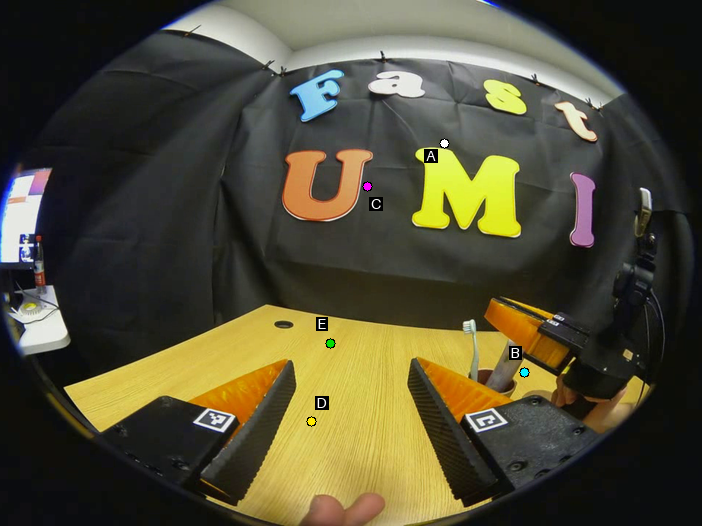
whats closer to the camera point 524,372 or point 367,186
Measured from the camera, the closer of point 524,372 and point 367,186 is point 524,372.
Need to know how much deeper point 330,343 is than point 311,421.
The depth of point 330,343 exceeds that of point 311,421 by 25.8 cm.
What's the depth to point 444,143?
From the viewpoint of this photo, point 444,143 is 62.9 cm away.
